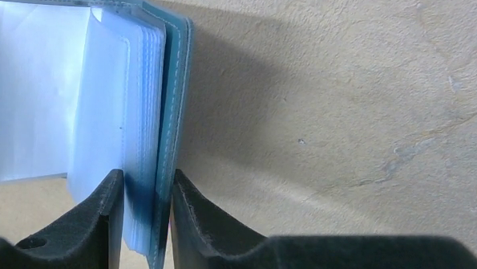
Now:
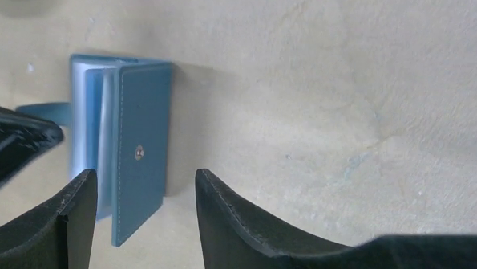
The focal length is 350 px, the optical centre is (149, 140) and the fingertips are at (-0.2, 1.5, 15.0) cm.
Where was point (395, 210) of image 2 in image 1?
[465, 227]
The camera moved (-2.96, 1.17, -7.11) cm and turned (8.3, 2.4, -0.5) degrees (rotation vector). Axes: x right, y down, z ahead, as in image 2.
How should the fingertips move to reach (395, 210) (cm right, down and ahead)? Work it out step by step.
Match in image 1: (465, 227)
Lens distortion: small
Corrected for the turn = (465, 227) rotated by (-8.3, -2.4, 0.5) degrees = (452, 282)
Parallax in y = 282 - 210 = 72 px
Pixels from centre = 282 - 140 = 142 px
Depth = (focal length * move down - pixels from centre * move ahead) / parallax = (350 * 1.17 - 142 * (-7.11)) / 72 = (409.5 - (-1009.62)) / 72 = 1419.12 / 72 = 19.7 cm
Right of the camera ~ 14.1 cm
Down from the camera ~ 4.0 cm
From the fingertips = (right, down, depth) - fingertips = (14.1, 4.0, 19.7) - (-0.2, 1.5, 15.0) = (14.3, 2.5, 4.7) cm
Between the fingers? no
